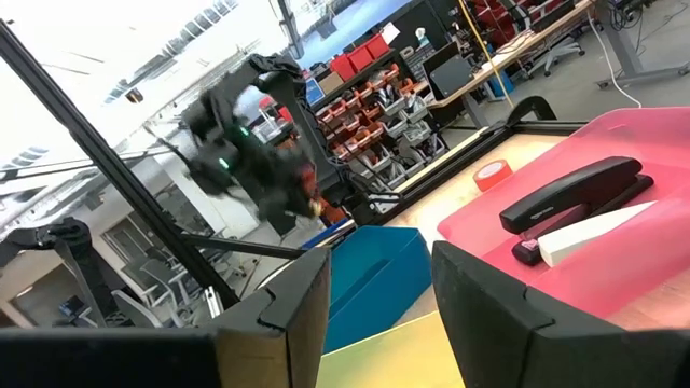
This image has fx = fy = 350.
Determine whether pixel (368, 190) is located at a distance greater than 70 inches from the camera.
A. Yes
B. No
B.

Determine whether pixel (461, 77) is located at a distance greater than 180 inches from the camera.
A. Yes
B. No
B.

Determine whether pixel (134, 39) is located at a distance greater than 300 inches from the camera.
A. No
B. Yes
A.

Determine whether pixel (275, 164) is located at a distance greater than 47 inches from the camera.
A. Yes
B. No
B.

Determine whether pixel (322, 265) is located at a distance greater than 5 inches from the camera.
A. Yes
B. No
B.

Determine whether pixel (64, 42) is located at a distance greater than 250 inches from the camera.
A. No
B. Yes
A.

